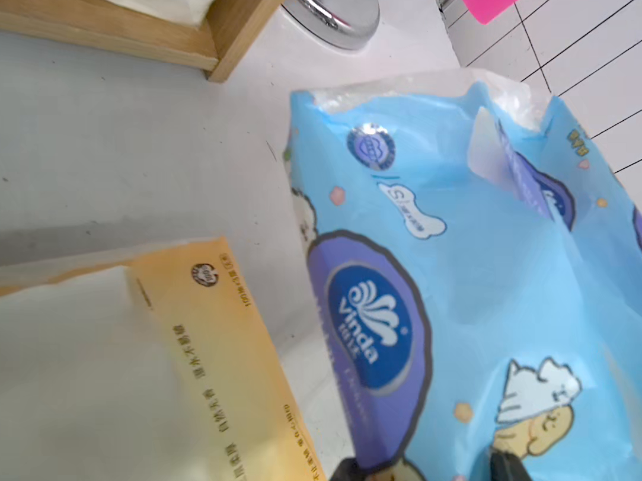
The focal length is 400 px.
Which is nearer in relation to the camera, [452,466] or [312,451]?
[452,466]

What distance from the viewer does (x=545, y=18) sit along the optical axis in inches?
22.73

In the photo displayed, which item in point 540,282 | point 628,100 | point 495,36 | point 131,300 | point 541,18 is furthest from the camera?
point 495,36

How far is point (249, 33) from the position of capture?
0.262m

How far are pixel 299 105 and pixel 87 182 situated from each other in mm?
150

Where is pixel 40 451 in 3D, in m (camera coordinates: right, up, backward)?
(-0.077, -0.056, -0.135)

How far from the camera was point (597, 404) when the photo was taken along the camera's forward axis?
93mm

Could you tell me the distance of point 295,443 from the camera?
0.569 ft

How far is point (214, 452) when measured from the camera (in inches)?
6.17

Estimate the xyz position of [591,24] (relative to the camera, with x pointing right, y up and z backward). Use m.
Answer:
(0.403, 0.307, -0.526)

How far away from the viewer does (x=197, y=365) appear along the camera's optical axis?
0.165m

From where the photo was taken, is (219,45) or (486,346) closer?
(486,346)

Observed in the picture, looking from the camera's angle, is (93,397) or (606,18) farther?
(606,18)

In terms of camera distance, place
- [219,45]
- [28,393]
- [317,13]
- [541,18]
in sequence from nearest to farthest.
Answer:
[28,393] → [219,45] → [317,13] → [541,18]

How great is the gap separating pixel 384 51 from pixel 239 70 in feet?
0.710

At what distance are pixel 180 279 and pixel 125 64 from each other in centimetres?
14.8

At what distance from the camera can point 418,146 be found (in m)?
0.125

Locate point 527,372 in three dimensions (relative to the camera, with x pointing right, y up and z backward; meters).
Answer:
(0.050, -0.030, -0.088)

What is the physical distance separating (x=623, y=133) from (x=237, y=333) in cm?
60.3

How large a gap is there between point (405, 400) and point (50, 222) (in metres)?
0.192

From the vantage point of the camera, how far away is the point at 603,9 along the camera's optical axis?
0.511 m

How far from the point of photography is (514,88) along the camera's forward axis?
0.529 feet

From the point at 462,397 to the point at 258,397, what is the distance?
0.363 feet
